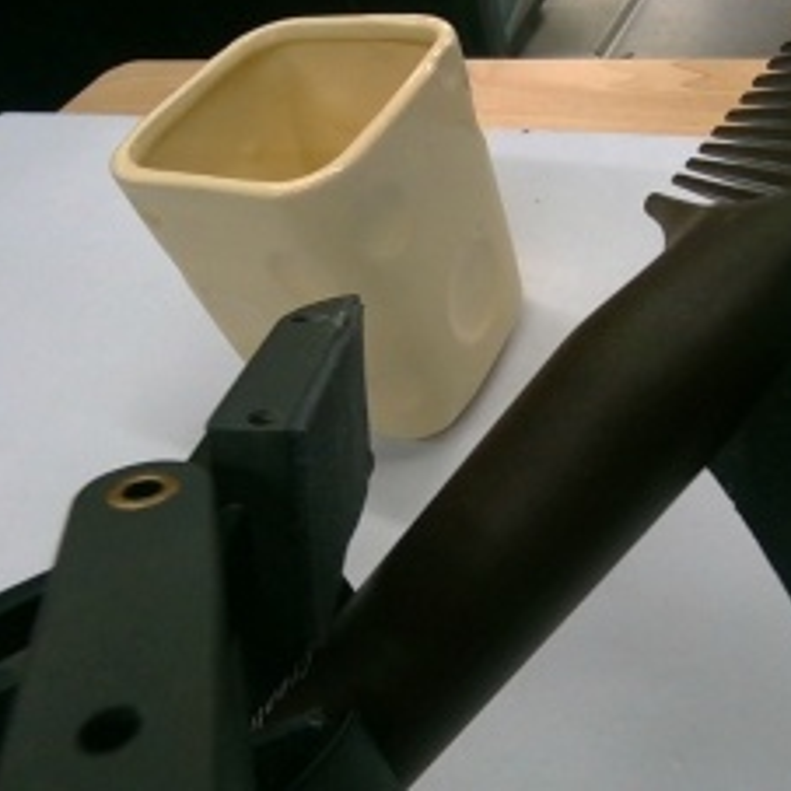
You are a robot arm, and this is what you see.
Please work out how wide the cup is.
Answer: 9.7 cm
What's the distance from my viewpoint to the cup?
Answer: 18.1 cm
